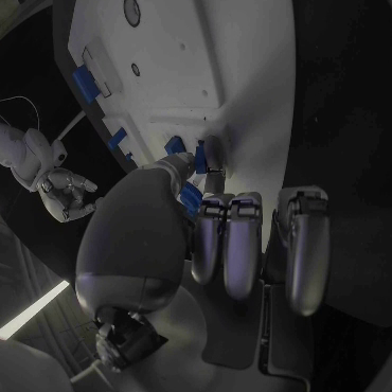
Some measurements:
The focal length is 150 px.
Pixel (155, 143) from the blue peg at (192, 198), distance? ~9.9 centimetres
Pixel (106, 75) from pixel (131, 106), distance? ~5.6 centimetres
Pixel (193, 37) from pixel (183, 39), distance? ~0.8 centimetres
